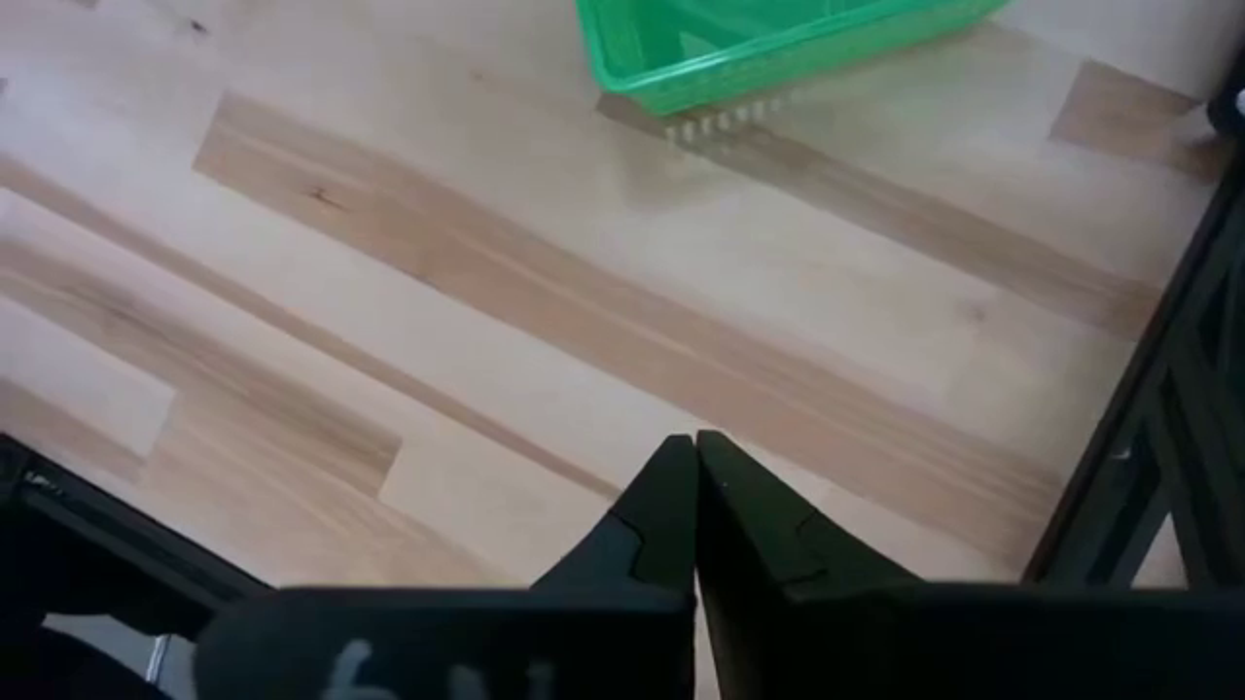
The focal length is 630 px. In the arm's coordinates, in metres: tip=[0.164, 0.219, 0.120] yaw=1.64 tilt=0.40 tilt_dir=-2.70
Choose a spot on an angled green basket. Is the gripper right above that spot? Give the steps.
Angled green basket: pixel (672, 45)
Where the gripper would land: (709, 406)
Gap right in the image ≈ -0.014 m
Gap up in the image ≈ 0.138 m
Image right, in the arm's axes = (cos(yaw), sin(yaw)) = (cos(1.64), sin(1.64)) = (-0.069, 0.998)
Image up, in the arm's axes = (-sin(yaw), cos(yaw)) = (-0.998, -0.069)
Move = gap right × image right + gap up × image up = -0.014 × (-0.069, 0.998) + 0.138 × (-0.998, -0.069) = (-0.137, -0.023) m
Goal = tip + move = (0.164, 0.219) + (-0.137, -0.023) = (0.027, 0.196) m
Distance to move = √((-0.137)² + (-0.023)²) = 0.139 m
Lined up (within 0.02 m)? 0.139 ≥ 0.02, so no
